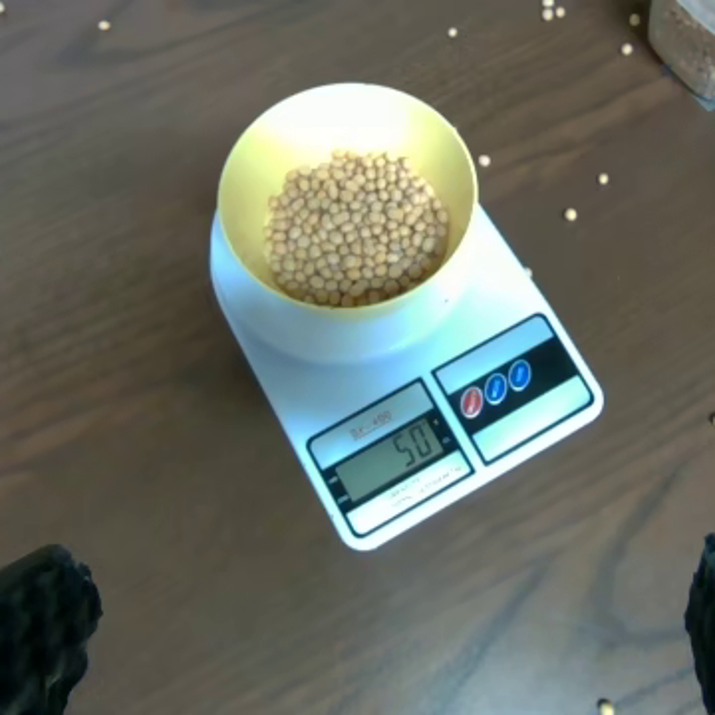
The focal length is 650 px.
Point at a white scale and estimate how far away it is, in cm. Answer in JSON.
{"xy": [418, 420], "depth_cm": 32.7}
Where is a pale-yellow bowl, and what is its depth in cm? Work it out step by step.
Location: (360, 118)
Endpoints: (231, 154), (460, 239)
Size in pixels = √((460 - 231)² + (239 - 154)²) = 244 px
Physical size ≈ 11.7 cm
Depth = focal length × physical size / size in pixels = 650 × 11.7 / 244 = 31.2 cm
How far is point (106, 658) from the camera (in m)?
0.314
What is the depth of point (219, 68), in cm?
42.5
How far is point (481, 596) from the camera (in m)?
0.317
